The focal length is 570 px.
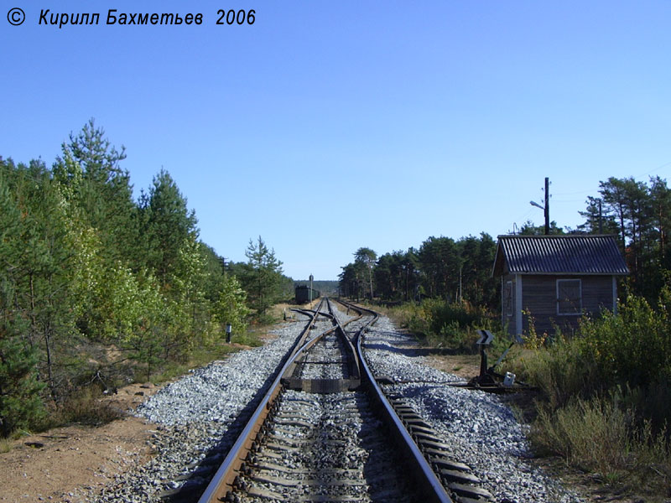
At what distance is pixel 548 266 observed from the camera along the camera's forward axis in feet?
61.1

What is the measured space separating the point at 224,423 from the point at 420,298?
51.7 meters

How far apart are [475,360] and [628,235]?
32.7 meters

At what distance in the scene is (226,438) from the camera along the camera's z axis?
657 cm

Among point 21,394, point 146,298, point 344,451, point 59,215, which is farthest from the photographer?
point 146,298

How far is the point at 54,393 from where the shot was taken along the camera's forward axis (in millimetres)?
8430

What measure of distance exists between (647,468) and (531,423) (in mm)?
2061

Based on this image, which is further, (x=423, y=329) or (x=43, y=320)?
(x=423, y=329)

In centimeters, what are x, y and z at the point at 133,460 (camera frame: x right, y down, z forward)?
(-209, 217, 589)

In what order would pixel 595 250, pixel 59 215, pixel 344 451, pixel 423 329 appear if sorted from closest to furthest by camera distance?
1. pixel 344 451
2. pixel 59 215
3. pixel 595 250
4. pixel 423 329

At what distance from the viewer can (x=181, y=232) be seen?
27719 millimetres

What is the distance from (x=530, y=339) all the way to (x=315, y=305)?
61496mm

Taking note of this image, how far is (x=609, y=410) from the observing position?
6.47 meters

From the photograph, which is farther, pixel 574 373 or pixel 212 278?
pixel 212 278

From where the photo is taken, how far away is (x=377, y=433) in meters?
6.75

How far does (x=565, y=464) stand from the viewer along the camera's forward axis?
5625mm

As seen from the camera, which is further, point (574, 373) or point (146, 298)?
point (146, 298)

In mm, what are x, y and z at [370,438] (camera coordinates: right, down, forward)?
(399, 2152, 6527)

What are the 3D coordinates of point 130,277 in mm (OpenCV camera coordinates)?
(-4488, 578, 12445)

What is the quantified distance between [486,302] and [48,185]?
4092 centimetres

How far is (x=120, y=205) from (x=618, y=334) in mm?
20468

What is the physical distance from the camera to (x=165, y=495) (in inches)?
184

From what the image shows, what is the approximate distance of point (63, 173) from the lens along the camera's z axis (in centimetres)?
2239
